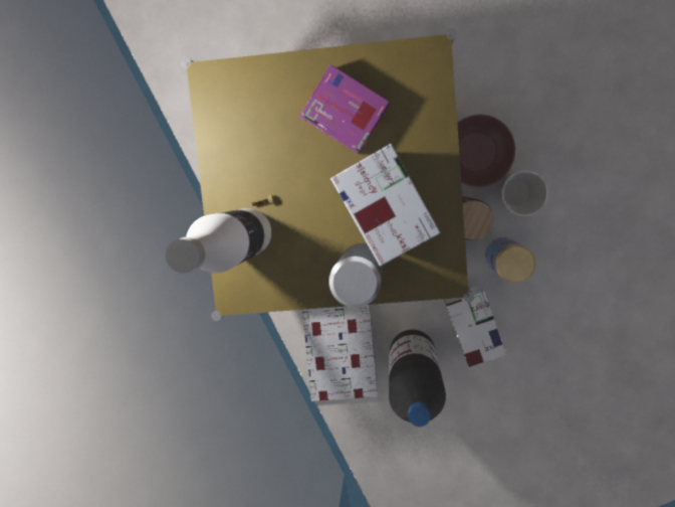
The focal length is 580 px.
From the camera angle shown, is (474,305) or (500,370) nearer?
(474,305)

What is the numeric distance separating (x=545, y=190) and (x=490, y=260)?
150mm

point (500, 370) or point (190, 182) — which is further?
point (190, 182)

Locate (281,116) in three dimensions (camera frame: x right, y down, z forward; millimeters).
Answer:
(-68, -167, 717)

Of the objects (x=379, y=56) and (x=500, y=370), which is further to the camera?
(x=500, y=370)

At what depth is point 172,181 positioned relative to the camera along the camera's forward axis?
5.717ft

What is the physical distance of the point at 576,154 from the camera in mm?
1048

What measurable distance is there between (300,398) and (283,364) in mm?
125

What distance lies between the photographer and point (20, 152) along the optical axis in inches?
42.75

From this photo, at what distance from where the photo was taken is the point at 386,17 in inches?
41.33

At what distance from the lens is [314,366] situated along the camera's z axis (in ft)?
3.681

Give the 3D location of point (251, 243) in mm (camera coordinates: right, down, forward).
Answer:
(-93, -10, 635)

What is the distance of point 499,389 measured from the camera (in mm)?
1116

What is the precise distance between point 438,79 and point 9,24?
1043 millimetres

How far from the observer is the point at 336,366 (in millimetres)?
1118

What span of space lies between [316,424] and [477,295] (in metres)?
1.082

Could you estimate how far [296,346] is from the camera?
3.750 ft

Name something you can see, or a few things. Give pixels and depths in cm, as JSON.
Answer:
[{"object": "bowl", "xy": [484, 150], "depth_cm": 105.8}, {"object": "bottle", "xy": [415, 378], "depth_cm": 87.1}, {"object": "box", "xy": [345, 109], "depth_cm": 68.1}]
